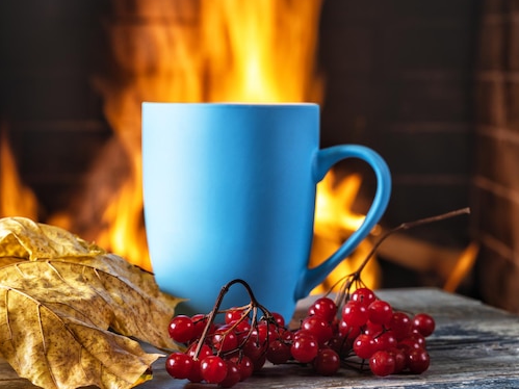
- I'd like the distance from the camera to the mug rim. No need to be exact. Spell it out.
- Twenty-five inches.
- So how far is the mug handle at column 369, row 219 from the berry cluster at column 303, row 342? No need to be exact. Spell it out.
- Three inches.
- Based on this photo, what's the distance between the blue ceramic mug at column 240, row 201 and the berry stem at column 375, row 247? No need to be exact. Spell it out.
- Three inches.
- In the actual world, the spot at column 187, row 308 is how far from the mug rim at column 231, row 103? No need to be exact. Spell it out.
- Four inches.
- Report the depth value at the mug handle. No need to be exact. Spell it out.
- Twenty-five inches.
